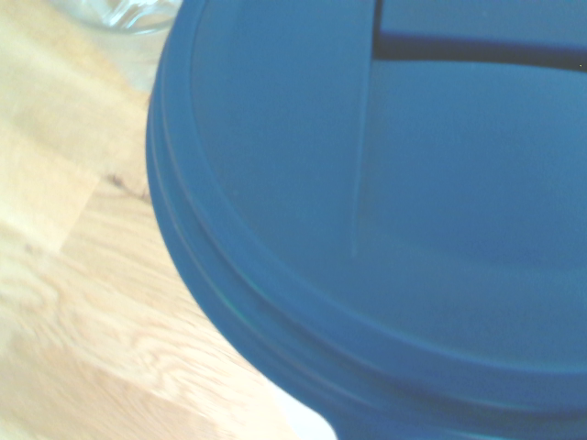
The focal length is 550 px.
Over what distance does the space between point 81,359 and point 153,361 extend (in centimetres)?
4.1

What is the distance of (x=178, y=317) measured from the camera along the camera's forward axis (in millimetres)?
334

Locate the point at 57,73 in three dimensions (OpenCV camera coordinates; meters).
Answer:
(-0.145, -0.086, 0.343)

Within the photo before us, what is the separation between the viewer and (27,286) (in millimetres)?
328

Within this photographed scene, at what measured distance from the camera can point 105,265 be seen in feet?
1.092

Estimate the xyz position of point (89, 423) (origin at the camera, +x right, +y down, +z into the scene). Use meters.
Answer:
(-0.118, 0.120, 0.324)

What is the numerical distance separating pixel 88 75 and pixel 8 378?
18.5cm

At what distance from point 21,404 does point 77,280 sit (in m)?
0.077

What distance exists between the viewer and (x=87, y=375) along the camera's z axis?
12.83 inches

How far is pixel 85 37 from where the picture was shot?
34.7 centimetres

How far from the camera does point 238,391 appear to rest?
333mm

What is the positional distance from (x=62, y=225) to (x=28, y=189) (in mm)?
30

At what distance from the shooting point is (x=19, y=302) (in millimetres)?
326

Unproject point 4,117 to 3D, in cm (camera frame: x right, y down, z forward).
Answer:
(-17.5, -5.9, 33.8)

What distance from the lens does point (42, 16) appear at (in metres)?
0.344

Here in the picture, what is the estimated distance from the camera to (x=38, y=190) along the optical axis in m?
0.335

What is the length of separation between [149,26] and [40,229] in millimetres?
142

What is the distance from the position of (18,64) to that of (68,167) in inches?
2.74
